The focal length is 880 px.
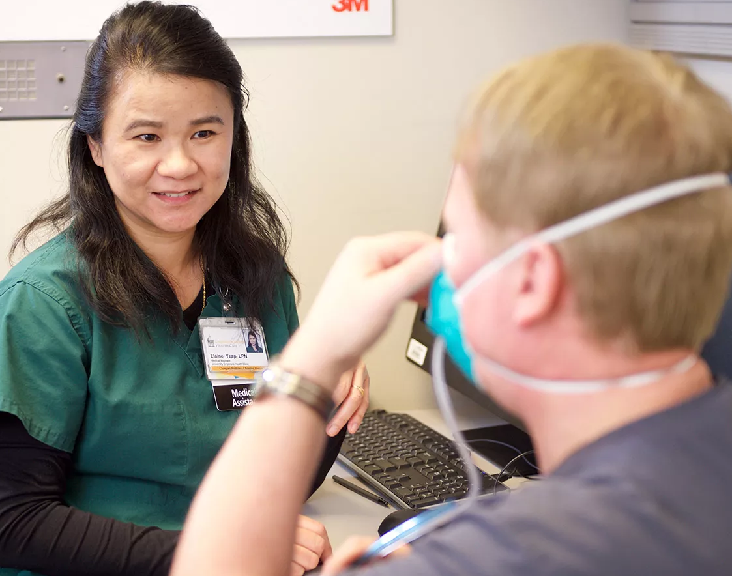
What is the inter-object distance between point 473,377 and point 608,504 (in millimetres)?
185

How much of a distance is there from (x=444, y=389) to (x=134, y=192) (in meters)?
0.82

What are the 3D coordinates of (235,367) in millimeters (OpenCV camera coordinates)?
(-223, 137, 1509)

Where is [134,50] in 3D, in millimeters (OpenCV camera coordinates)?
(-372, -382, 1421)

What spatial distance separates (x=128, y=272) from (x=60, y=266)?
4.2 inches

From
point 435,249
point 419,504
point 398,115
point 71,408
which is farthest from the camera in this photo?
point 398,115

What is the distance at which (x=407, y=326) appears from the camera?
2.20 meters

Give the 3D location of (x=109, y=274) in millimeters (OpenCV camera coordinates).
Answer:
(-410, -21, 1408)

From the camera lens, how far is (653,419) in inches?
25.2

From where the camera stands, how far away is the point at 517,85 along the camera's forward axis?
2.13ft

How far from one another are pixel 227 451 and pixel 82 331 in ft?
2.21

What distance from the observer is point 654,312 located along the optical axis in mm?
636

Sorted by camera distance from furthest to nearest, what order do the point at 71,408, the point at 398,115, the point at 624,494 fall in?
the point at 398,115
the point at 71,408
the point at 624,494

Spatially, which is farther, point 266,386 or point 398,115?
point 398,115

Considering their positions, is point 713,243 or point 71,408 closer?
point 713,243

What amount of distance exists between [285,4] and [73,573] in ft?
4.20

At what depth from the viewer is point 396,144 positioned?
2.10 m

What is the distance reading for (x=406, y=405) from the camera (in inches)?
88.2

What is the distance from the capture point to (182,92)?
1.42 metres

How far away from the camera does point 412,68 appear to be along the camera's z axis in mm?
2071

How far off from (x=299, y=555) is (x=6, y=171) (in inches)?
44.3

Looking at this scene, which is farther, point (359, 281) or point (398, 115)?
point (398, 115)

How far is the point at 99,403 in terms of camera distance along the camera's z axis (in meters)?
1.34
